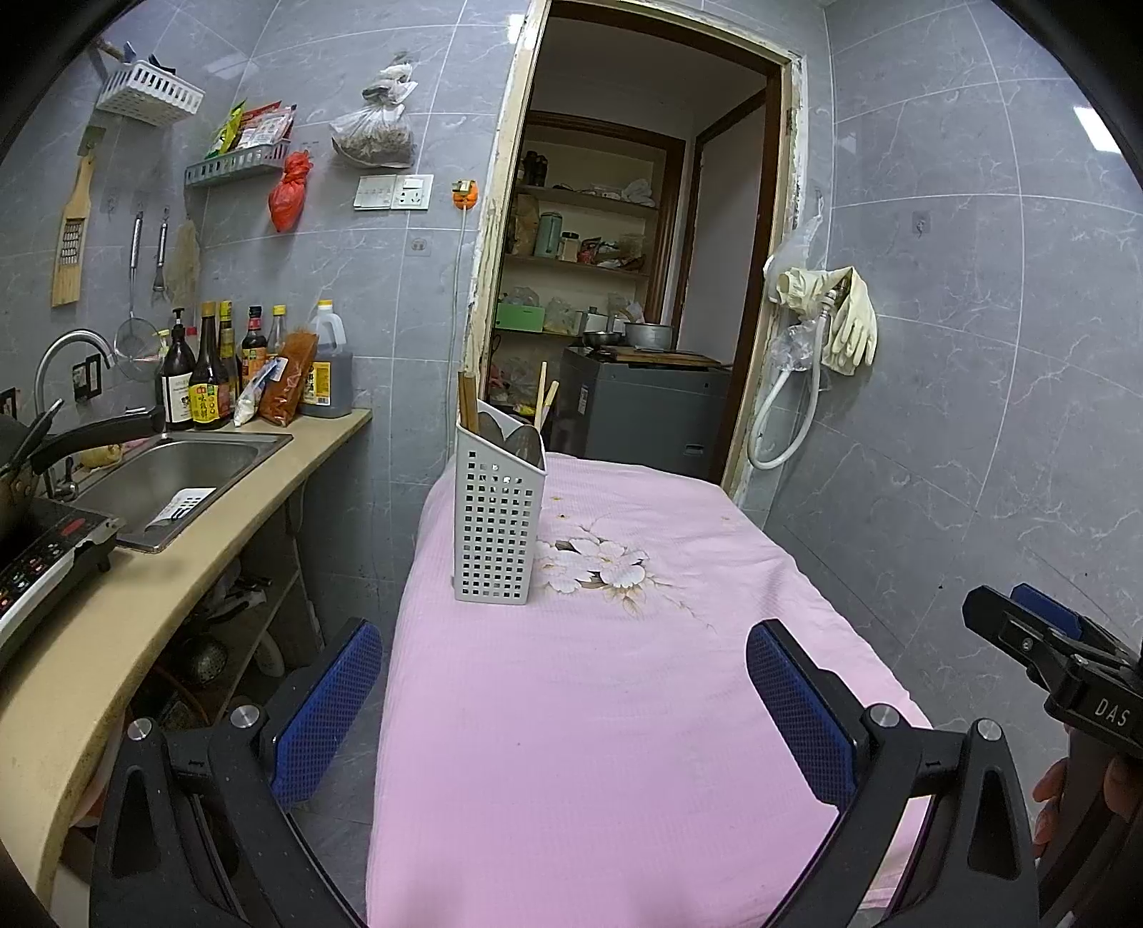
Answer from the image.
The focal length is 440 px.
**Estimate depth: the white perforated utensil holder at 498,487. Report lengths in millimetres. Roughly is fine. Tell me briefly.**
Its depth is about 354 millimeters.

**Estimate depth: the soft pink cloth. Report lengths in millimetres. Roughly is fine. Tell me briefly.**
Its depth is about 257 millimeters.

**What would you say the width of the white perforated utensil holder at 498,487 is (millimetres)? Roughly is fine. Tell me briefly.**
About 71 millimeters across.

